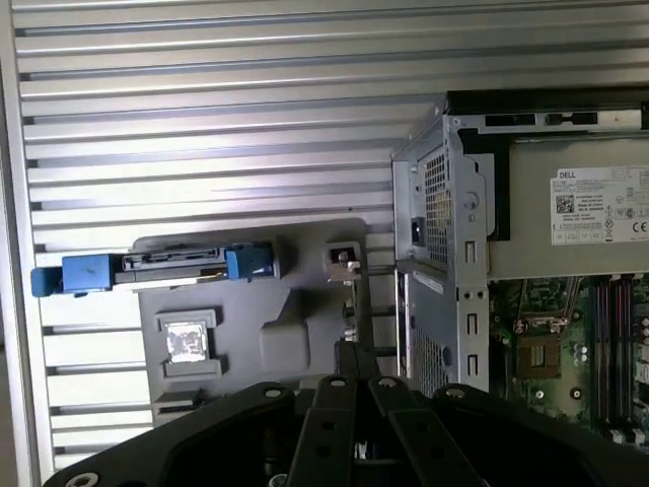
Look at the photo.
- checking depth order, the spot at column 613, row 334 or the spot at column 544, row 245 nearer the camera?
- The spot at column 544, row 245
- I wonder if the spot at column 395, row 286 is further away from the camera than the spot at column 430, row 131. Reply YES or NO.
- YES
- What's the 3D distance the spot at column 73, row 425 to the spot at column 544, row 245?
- 0.436 meters
